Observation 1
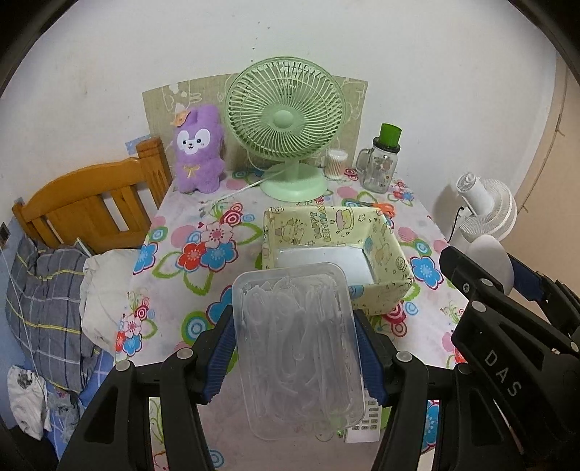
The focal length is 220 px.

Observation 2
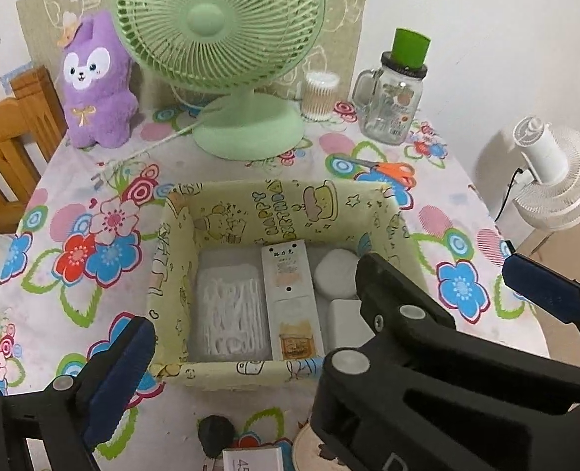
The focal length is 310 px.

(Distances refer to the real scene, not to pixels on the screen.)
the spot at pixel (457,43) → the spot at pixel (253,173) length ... 495 millimeters.
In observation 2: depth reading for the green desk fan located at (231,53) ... 252 millimeters.
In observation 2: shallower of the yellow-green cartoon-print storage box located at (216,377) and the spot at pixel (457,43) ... The yellow-green cartoon-print storage box located at (216,377).
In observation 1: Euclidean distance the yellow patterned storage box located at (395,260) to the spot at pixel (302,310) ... 239 millimeters.
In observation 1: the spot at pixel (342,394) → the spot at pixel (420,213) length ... 559 millimeters.
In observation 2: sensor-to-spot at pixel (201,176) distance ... 389 millimeters.
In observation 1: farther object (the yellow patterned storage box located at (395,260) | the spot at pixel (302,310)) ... The yellow patterned storage box located at (395,260).
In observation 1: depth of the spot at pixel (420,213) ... 521 millimeters.
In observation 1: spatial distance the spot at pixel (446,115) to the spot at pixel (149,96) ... 890 millimeters.
